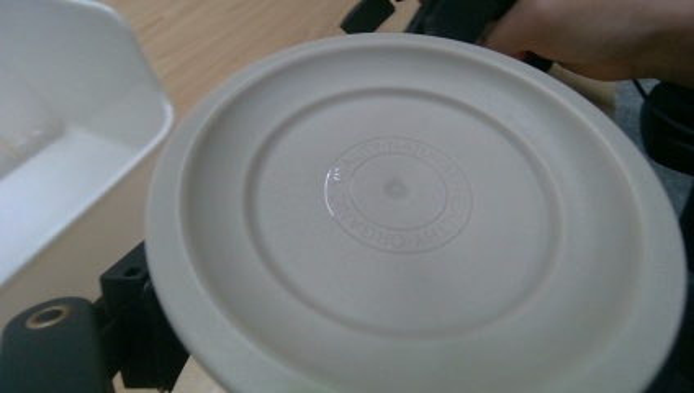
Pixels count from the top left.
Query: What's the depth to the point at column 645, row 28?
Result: The camera is 0.183 m from the point at column 645, row 28.
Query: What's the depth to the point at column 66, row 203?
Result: The camera is 0.194 m from the point at column 66, row 203.
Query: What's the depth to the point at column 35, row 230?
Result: The camera is 0.184 m from the point at column 35, row 230.
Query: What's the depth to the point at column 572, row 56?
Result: The camera is 0.198 m from the point at column 572, row 56.
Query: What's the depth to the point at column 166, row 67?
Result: The camera is 0.280 m from the point at column 166, row 67.
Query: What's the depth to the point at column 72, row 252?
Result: The camera is 0.132 m from the point at column 72, row 252.
